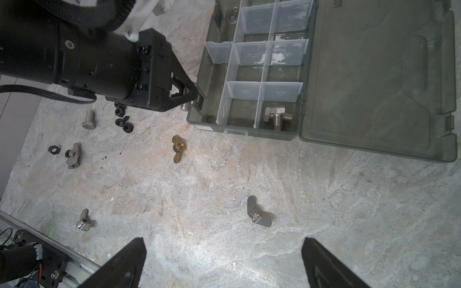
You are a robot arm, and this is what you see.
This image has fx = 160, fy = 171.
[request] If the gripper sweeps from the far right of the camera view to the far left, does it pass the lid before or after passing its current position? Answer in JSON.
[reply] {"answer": "before"}
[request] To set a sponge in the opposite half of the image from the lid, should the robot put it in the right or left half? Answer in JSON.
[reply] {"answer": "left"}
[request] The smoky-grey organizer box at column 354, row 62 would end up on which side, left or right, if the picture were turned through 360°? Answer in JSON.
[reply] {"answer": "right"}
